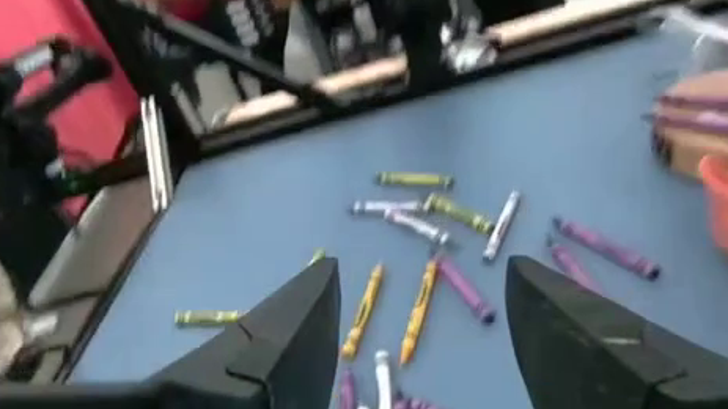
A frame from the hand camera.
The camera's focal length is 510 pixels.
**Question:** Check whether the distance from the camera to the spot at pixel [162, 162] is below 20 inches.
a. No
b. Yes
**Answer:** a.

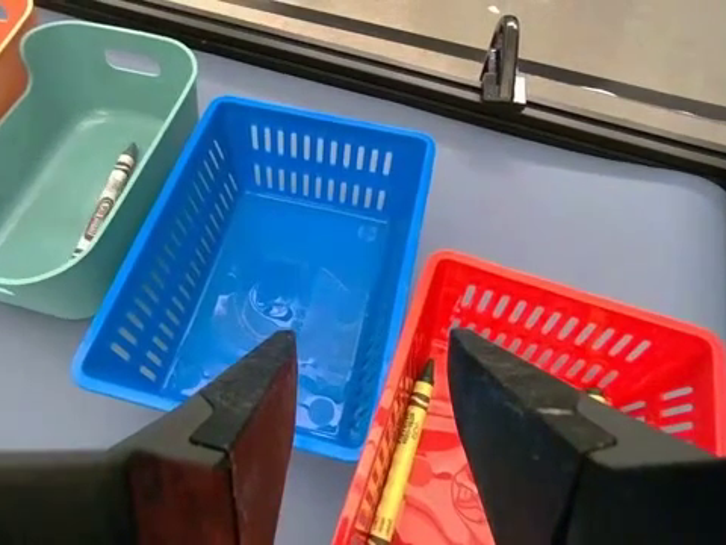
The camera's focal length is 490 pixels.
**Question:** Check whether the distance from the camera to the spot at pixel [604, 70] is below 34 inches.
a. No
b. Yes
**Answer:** a.

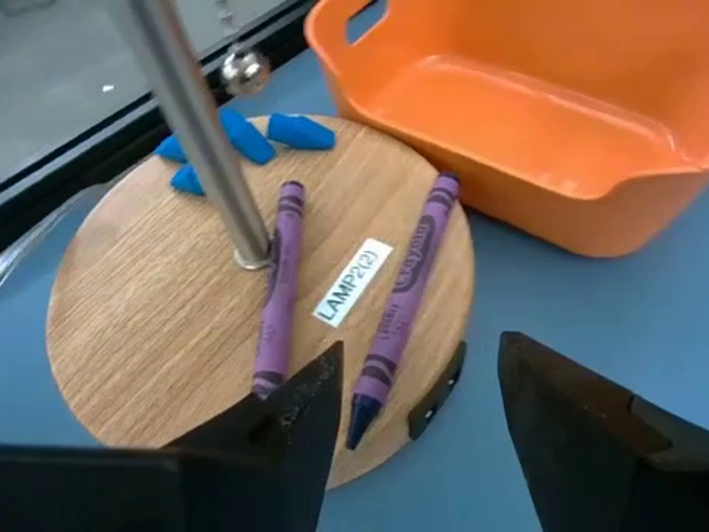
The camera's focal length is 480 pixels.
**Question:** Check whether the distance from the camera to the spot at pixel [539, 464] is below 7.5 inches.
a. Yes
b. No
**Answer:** a.

